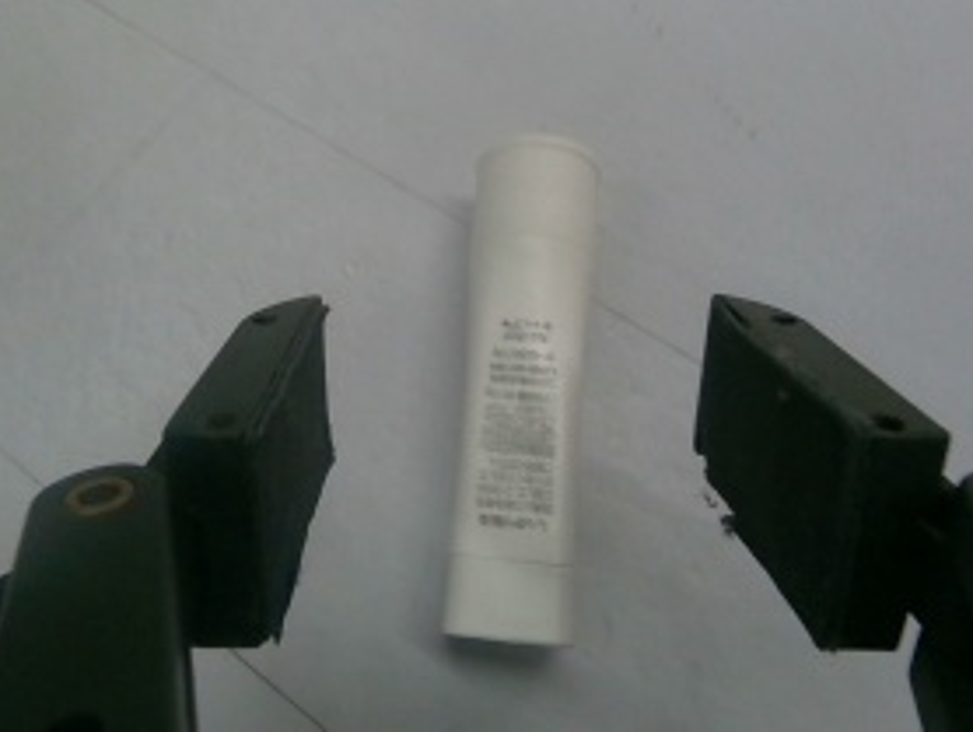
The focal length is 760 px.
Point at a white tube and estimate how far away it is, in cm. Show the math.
Pixel: (519, 394)
Edges: (505, 644), (542, 137)
Span in the image = sqrt((542 - 505)^2 + (644 - 137)^2) = 508 px
Real span ≈ 8.9 cm
Distance from the camera = focal length * real span / span in the image = 760 * 8.9 / 508 = 13.3 cm
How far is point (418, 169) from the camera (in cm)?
17.1
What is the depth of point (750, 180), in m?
0.17
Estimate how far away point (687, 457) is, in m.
0.14
